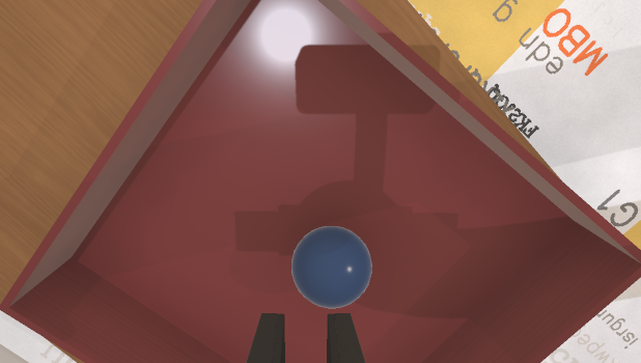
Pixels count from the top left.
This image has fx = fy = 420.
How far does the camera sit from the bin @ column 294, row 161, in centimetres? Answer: It's 22.7 cm away.
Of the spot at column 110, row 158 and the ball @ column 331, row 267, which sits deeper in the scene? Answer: the ball @ column 331, row 267
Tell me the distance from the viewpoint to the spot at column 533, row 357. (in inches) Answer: It's roughly 8.0 in from the lens.
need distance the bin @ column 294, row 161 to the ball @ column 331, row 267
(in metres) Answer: Roughly 0.062 m in a straight line.
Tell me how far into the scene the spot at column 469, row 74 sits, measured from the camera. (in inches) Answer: It's about 8.6 in away.
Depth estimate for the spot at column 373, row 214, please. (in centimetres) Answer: Maybe 23.6 cm.
